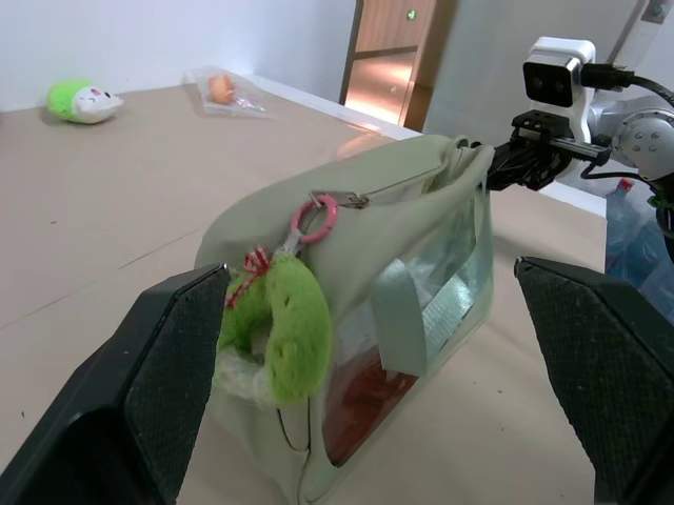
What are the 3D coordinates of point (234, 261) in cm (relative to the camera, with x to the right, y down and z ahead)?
(-4.8, 0.5, 18.4)

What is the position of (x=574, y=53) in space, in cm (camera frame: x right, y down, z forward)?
(17.5, -15.0, 31.1)

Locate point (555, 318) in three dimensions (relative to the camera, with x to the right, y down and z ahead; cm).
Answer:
(4.4, 1.4, 8.5)

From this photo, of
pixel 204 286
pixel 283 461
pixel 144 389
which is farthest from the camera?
pixel 283 461

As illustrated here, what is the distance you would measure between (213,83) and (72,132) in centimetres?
25.9

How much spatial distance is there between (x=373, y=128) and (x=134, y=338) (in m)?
0.788

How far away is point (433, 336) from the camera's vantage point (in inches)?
9.52

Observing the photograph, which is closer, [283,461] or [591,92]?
[283,461]

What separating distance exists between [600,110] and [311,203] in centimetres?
31.9

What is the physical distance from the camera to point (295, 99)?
2.827 ft

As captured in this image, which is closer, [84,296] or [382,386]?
[382,386]

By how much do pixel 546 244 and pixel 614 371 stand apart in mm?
518

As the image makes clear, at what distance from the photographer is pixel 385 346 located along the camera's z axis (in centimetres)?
19.2

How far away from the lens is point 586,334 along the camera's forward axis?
0.074m

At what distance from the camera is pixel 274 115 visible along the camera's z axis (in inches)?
29.88

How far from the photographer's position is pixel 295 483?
0.206m

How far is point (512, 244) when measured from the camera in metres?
0.516

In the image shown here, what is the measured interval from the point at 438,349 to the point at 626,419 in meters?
0.186

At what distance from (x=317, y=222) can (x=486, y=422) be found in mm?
193

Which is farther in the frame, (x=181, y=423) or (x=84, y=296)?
(x=84, y=296)

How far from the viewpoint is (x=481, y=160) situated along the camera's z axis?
9.96 inches

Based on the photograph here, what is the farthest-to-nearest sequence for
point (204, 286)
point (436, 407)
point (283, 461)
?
1. point (436, 407)
2. point (283, 461)
3. point (204, 286)

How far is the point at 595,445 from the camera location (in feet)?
0.235
